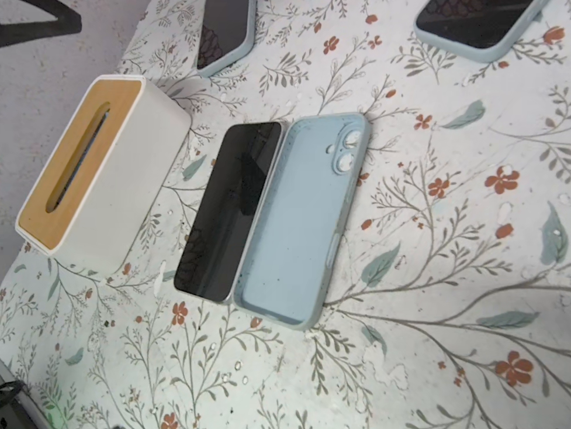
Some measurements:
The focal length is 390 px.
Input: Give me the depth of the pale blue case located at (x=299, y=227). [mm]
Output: approximately 289 millimetres
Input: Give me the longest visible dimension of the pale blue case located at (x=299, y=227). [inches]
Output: approximately 6.1 inches
